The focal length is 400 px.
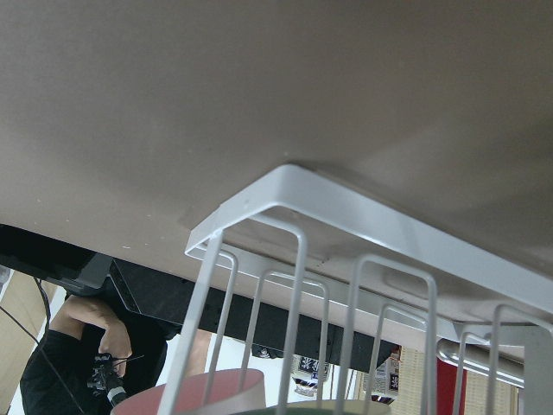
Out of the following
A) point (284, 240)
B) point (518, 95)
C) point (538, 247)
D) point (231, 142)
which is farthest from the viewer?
point (284, 240)

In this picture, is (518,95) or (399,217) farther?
(399,217)

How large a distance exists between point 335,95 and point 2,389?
97.4 cm

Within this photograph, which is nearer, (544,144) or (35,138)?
(544,144)

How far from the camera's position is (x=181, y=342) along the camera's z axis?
0.158 m

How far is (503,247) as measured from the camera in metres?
0.153

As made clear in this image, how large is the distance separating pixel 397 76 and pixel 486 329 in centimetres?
26.2

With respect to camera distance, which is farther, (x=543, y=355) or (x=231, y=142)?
(x=543, y=355)

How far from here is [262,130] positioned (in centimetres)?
11.5

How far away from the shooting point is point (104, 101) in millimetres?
120

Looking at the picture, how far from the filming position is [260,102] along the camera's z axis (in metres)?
0.103

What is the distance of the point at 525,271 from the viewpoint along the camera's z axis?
163mm

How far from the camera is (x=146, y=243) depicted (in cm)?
30.3

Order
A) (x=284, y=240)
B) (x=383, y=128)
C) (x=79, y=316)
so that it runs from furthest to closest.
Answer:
1. (x=79, y=316)
2. (x=284, y=240)
3. (x=383, y=128)

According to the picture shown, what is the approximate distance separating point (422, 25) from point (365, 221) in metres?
0.072

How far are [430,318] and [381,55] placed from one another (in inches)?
5.12

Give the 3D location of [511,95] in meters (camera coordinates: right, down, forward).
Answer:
(0.048, -0.023, 0.082)

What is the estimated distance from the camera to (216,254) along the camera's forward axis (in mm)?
169

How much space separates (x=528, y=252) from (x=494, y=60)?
10.5cm

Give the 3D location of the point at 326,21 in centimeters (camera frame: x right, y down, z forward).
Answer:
(0.9, -3.5, 7.5)

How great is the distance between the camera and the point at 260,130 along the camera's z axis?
0.116m

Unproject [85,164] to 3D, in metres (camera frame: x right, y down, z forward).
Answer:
(-0.083, -0.019, 0.175)

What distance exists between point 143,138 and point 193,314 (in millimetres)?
72
